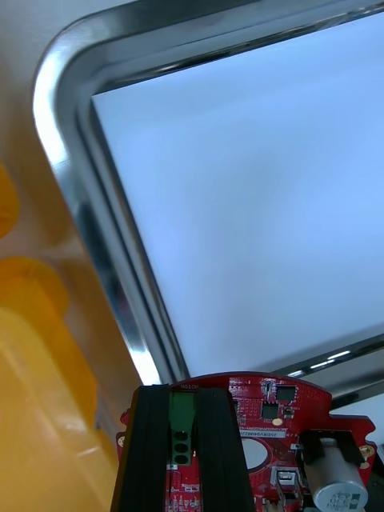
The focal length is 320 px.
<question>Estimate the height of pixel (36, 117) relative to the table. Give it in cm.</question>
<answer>2.9</answer>
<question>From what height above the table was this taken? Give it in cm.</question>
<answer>18.2</answer>
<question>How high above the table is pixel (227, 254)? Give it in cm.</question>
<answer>0.0</answer>
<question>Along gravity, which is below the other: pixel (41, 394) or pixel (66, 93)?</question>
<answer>pixel (66, 93)</answer>
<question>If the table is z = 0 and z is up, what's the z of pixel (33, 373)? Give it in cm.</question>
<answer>6.5</answer>
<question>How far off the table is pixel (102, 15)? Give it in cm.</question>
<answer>3.2</answer>
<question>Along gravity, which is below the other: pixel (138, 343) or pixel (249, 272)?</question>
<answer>pixel (249, 272)</answer>
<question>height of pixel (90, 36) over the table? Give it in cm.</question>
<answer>3.2</answer>
